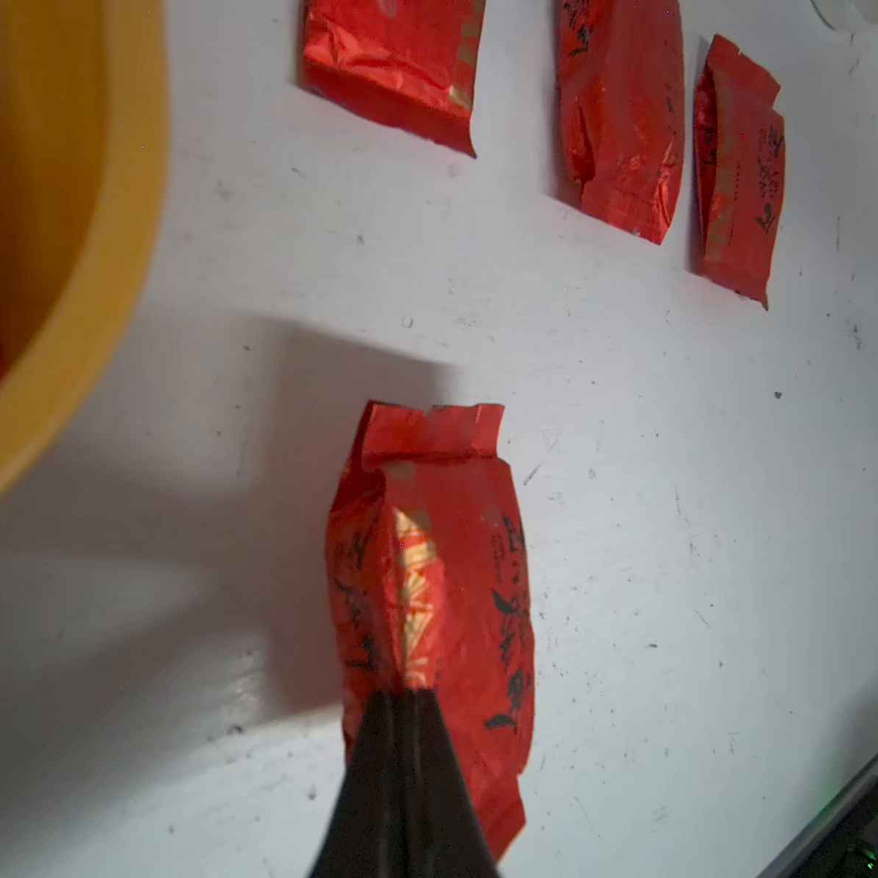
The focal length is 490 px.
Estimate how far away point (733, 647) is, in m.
0.244
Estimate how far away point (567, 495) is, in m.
0.180
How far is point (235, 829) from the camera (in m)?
0.118
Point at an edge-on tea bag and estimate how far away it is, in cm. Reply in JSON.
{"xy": [740, 135], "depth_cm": 22.3}
